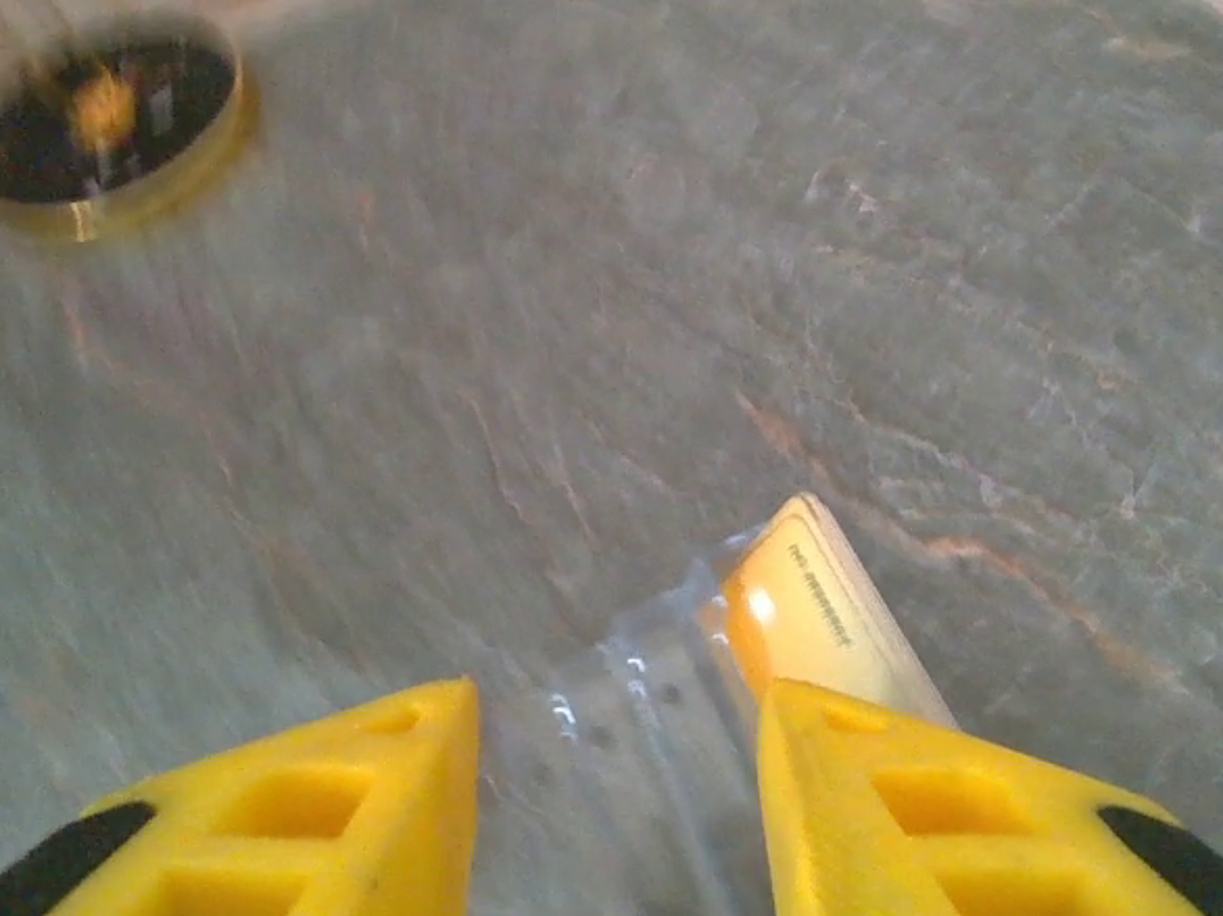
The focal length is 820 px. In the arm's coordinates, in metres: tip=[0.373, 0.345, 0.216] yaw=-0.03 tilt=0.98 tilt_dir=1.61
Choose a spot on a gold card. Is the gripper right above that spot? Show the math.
Gold card: at (810, 610)
Spot straight below the gripper: (688, 820)
Gap right in the picture ≈ 0.034 m
Gap up in the picture ≈ 0.037 m
Picture right, in the arm's axes = (cos(yaw), sin(yaw)) = (cos(-0.03), sin(-0.03)) = (1.000, -0.030)
Picture up, in the arm's axes = (-sin(yaw), cos(yaw)) = (0.030, 1.000)
Move = gap right · picture right + gap up · picture up = 0.034 · (1.000, -0.030) + 0.037 · (0.030, 1.000) = (0.035, 0.036) m
New position = tip + move = (0.373, 0.345) + (0.035, 0.036) = (0.408, 0.381) m
Distance to move = √(0.035² + 0.036²) = 0.050 m
Lined up (within 0.02 m)? 0.050 ≥ 0.02, so no
